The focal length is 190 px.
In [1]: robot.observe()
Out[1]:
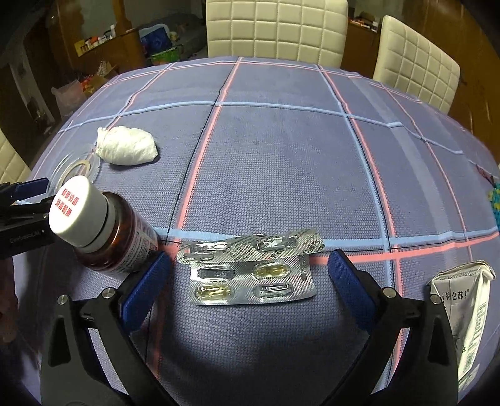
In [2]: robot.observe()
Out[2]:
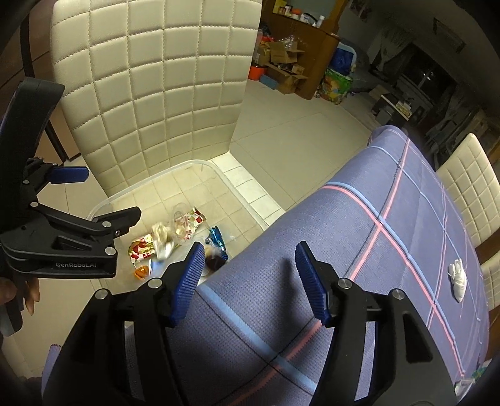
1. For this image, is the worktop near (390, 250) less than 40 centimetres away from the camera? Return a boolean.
true
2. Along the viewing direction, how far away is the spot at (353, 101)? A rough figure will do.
249 centimetres
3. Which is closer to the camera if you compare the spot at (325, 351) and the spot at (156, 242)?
the spot at (325, 351)
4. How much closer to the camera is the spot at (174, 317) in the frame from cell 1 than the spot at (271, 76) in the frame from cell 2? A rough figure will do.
173 centimetres
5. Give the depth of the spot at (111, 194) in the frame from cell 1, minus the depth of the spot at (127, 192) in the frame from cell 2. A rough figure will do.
-19 centimetres
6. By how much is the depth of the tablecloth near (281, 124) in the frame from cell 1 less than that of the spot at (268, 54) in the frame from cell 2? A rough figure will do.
145 centimetres
